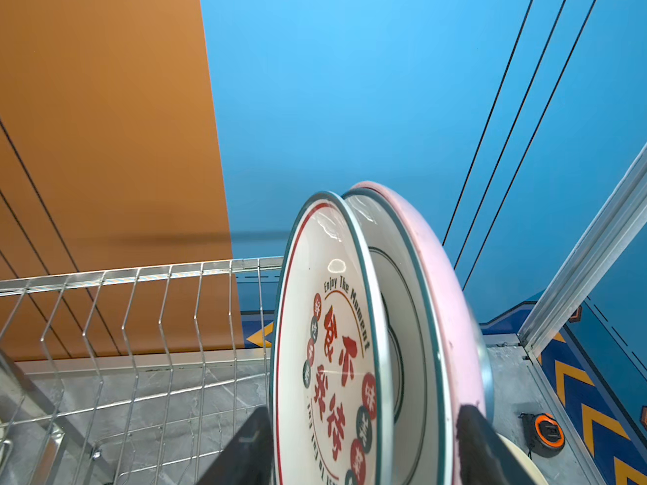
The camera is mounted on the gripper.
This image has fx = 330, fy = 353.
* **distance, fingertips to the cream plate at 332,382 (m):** 0.100
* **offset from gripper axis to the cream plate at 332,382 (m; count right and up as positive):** -0.017, -0.069
